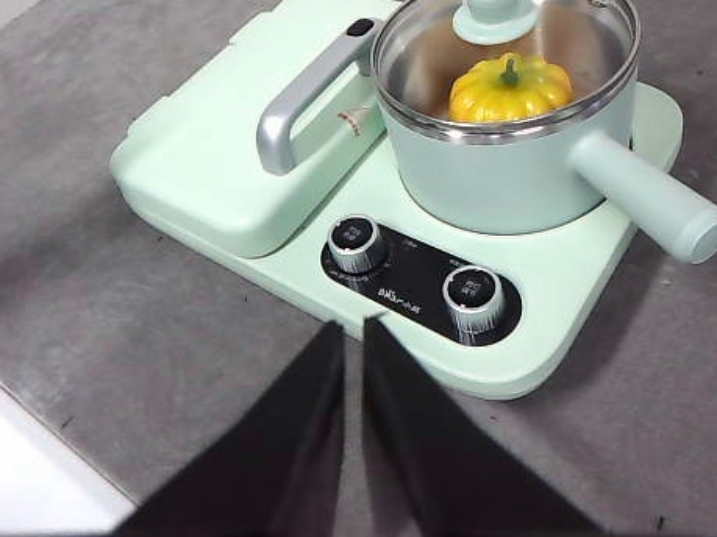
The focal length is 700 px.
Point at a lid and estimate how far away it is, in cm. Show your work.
Position in the image: (558, 13)
Endpoints: (375, 72), (637, 31)
Span in pixels = √((637 - 375)² + (72 - 31)²) = 265 px
Actual span ≈ 15.3 cm
Distance from the camera = focal length × actual span / span in pixels = 700 × 15.3 / 265 = 40.4 cm
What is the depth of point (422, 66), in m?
0.46
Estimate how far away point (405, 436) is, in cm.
8.2
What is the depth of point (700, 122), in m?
0.53
